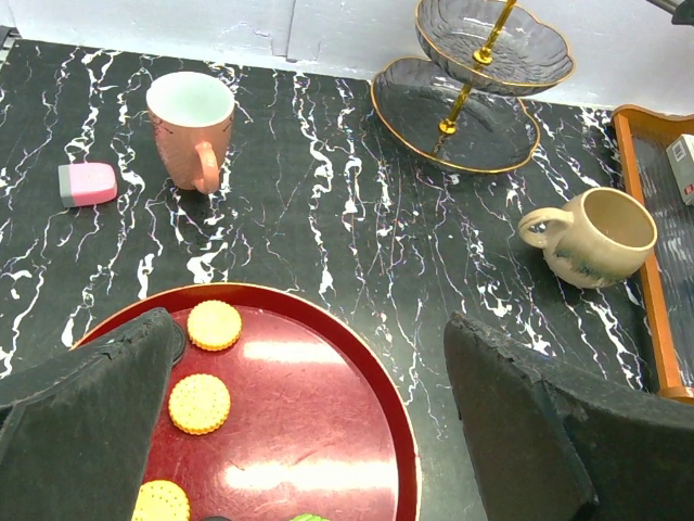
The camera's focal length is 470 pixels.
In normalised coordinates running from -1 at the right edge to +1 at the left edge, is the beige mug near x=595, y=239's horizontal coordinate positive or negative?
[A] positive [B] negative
B
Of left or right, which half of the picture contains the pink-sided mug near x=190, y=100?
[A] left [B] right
A
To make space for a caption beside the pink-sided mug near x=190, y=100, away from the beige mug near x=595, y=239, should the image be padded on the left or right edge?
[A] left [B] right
A
